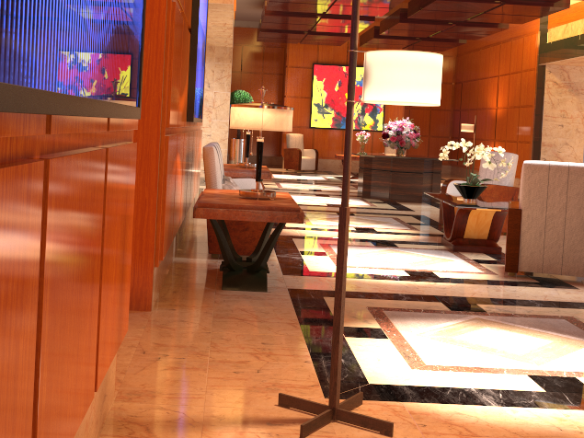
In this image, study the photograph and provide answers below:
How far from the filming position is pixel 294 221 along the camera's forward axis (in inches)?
211

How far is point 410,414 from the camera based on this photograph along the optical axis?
340 cm

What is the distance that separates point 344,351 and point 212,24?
9671 mm

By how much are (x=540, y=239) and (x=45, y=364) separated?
5574 millimetres

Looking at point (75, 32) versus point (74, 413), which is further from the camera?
point (74, 413)

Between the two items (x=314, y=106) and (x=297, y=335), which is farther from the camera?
(x=314, y=106)

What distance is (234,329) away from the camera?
455 cm

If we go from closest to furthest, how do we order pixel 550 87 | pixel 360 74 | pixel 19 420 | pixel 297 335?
pixel 19 420 < pixel 297 335 < pixel 550 87 < pixel 360 74

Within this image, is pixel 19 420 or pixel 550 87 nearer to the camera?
pixel 19 420

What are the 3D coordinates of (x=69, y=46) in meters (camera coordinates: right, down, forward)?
(-0.43, -0.33, 1.52)

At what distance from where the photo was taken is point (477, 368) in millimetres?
4121

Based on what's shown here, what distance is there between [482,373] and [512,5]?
33.8 ft

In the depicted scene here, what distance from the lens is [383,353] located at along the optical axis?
4269mm

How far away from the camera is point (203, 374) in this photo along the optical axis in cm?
372

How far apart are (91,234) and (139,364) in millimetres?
1700

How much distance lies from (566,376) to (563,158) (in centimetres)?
1434

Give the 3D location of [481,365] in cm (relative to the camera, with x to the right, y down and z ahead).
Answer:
(93, 72, 417)

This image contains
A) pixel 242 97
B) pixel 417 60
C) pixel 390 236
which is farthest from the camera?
pixel 242 97

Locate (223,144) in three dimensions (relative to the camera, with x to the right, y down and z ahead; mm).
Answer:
(-1431, -1554, 17010)

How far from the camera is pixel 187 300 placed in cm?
521

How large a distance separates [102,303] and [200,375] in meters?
1.27

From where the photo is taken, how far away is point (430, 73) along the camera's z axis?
3.03 m

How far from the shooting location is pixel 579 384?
3.98 m
